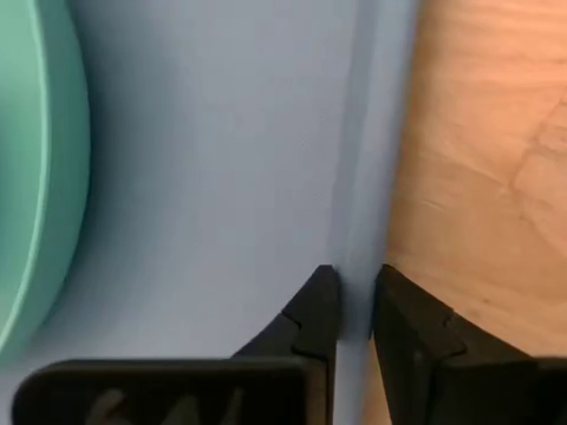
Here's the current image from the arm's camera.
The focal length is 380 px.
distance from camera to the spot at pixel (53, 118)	135 mm
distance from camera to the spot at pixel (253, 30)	131 mm
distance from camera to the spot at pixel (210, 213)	142 mm
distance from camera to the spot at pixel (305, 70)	124 mm
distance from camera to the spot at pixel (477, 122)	96 mm
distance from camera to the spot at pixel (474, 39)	95 mm
